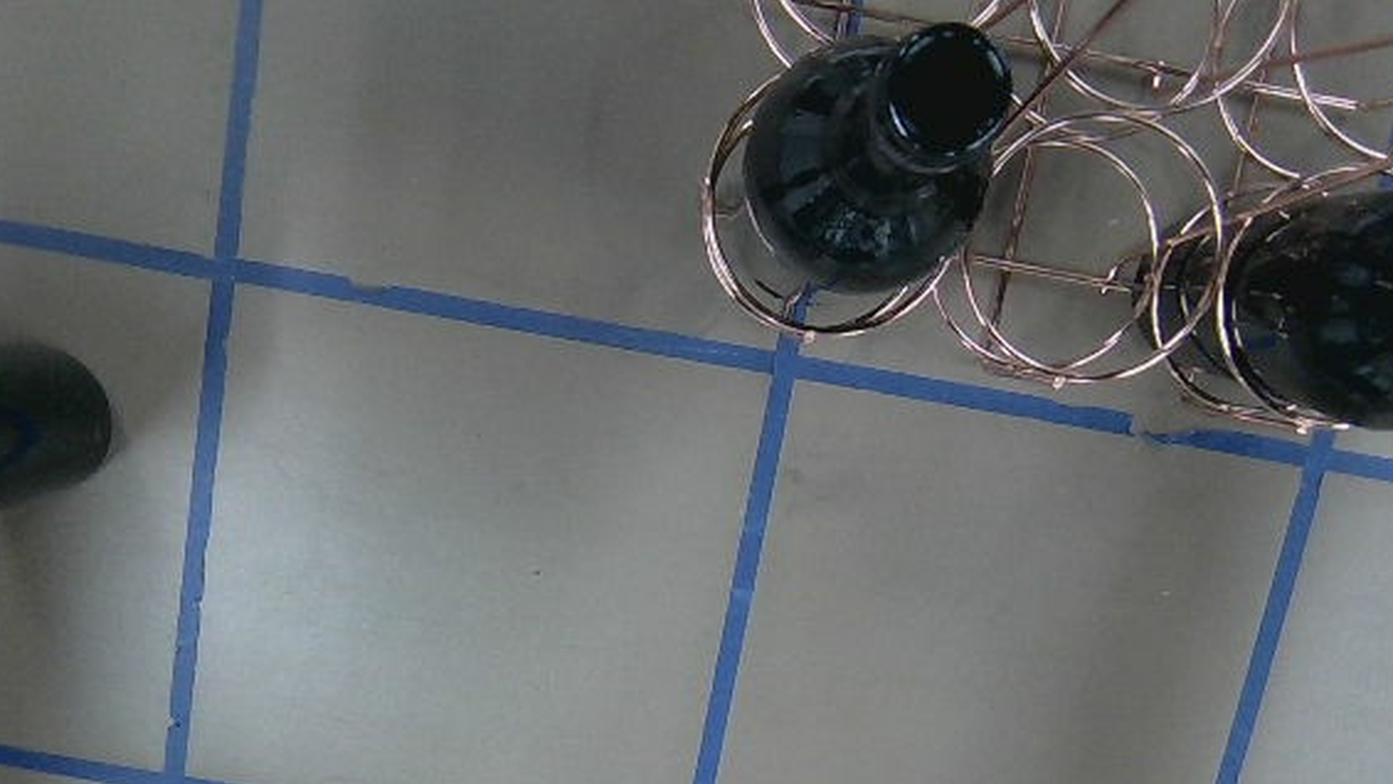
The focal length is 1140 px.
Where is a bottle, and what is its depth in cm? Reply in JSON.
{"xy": [851, 220], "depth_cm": 31.2}
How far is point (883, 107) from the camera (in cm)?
23.5
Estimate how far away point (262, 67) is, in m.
0.469
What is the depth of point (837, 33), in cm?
46.3
